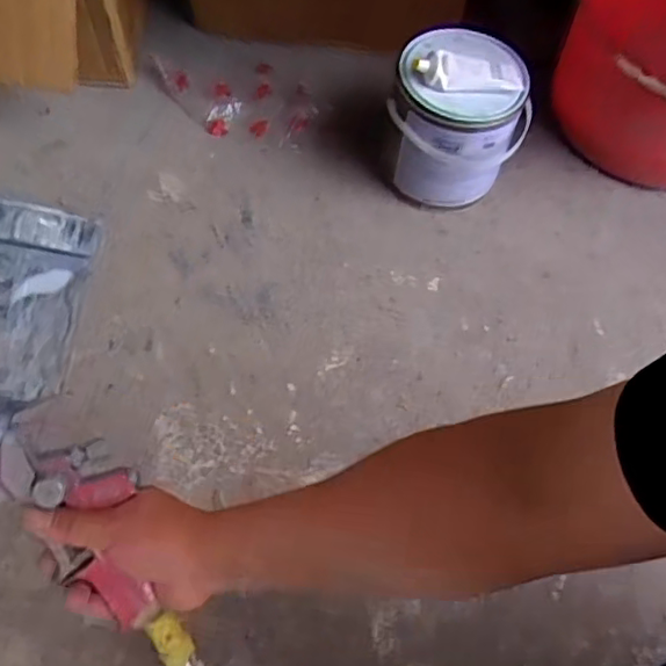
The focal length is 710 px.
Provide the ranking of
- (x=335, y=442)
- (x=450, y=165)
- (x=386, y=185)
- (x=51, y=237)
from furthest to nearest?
(x=386, y=185), (x=450, y=165), (x=335, y=442), (x=51, y=237)

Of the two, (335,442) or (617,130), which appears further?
(617,130)

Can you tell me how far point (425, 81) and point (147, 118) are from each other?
420 mm

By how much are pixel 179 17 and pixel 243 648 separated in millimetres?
894

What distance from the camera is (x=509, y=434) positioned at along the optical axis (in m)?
0.418

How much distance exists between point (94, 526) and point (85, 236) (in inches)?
7.36

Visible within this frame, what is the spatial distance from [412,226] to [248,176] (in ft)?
0.730

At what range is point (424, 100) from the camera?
82.1 cm

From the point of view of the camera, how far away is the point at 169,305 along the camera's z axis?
0.833 meters

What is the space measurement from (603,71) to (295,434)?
24.05 inches

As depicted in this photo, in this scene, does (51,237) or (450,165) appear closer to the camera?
(51,237)

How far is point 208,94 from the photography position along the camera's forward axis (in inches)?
39.99

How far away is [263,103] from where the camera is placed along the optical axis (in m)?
1.004

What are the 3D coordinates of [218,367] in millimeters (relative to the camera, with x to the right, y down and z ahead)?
(-133, 40, 828)

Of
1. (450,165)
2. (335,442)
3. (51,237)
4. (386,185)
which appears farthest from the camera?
(386,185)

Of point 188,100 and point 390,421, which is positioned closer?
point 390,421

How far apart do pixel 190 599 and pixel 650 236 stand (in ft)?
2.694

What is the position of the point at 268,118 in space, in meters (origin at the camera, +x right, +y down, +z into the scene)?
(-0.089, -0.296, 0.984)

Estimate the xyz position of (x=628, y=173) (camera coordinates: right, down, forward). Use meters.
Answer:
(0.399, -0.216, 0.964)

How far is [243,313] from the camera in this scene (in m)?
0.848

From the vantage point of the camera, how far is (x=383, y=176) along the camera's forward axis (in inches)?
37.98

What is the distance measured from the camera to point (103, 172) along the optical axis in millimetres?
997

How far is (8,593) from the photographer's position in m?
0.673
